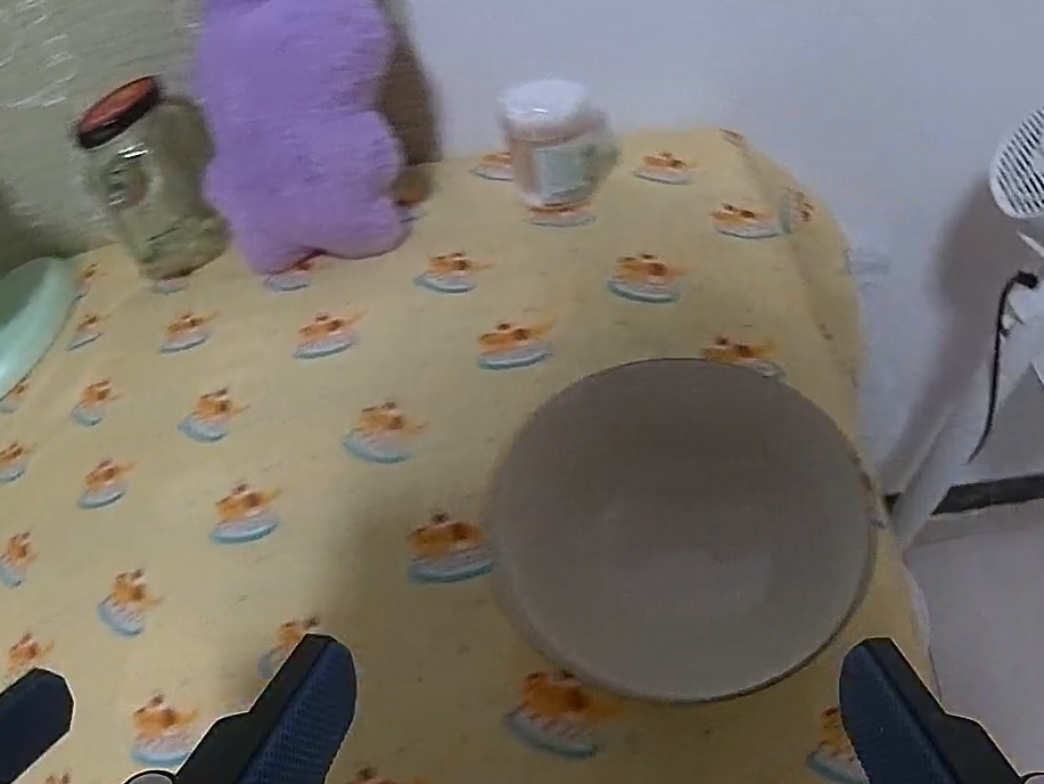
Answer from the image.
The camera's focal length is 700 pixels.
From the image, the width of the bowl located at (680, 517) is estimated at 5 inches.
